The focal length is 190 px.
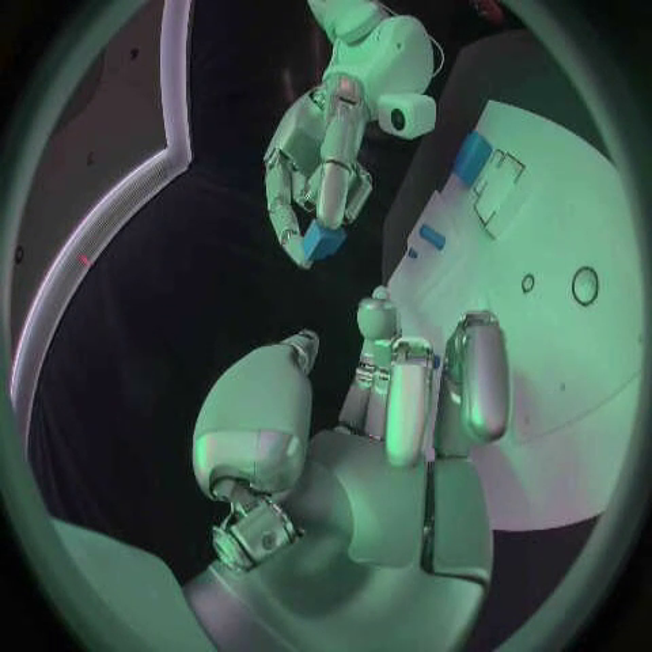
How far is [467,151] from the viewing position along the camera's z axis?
15.6 centimetres

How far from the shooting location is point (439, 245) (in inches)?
8.51

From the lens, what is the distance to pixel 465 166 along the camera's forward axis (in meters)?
0.166

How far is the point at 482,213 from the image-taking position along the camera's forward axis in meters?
0.142

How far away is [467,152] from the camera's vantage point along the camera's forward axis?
0.512ft

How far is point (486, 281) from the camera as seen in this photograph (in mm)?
141
